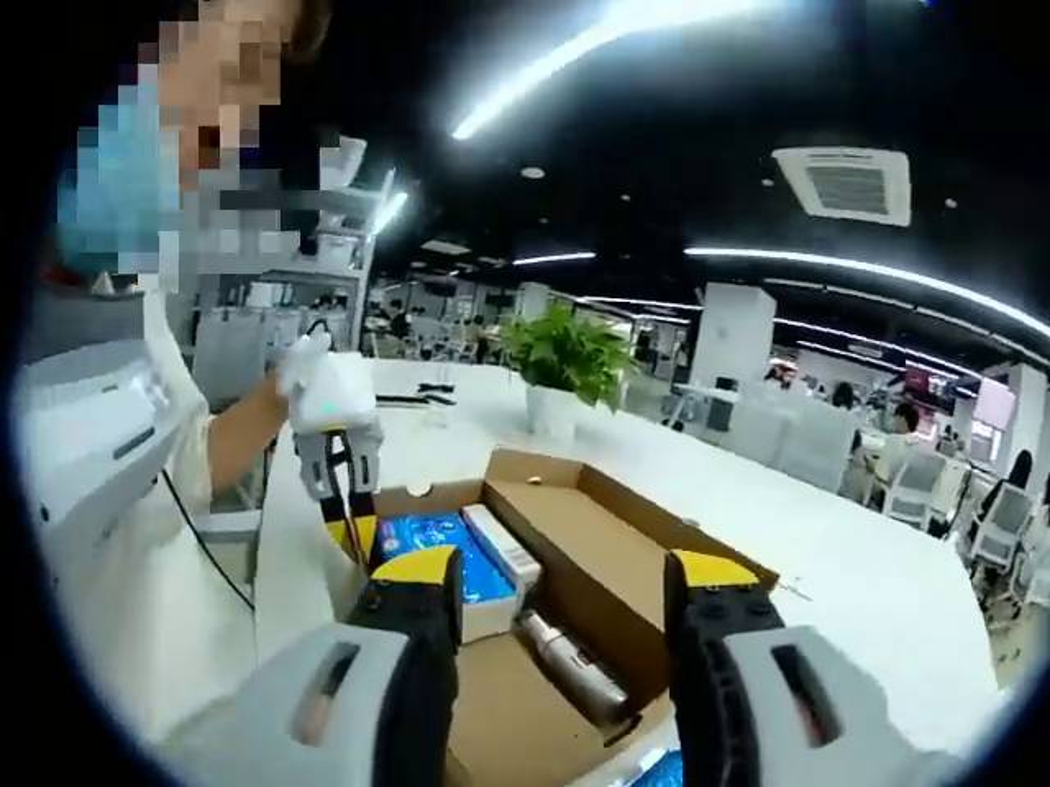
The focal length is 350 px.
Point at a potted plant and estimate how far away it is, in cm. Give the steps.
Position in the image: (570, 359)
Endpoints: (526, 381), (626, 351)
Size in the image = sqrt((626 - 526)^2 + (381 - 351)^2) = 104 px
Physical size: about 26.0 cm
Depth = focal length * physical size / size in the image = 350 * 26.0 / 104 = 87.5 cm
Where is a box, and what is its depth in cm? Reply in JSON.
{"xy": [617, 622], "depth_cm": 21.3}
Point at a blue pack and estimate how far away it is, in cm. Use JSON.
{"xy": [402, 533], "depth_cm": 29.2}
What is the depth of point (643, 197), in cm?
297.7
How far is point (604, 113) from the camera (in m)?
1.813
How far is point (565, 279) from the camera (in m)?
5.314
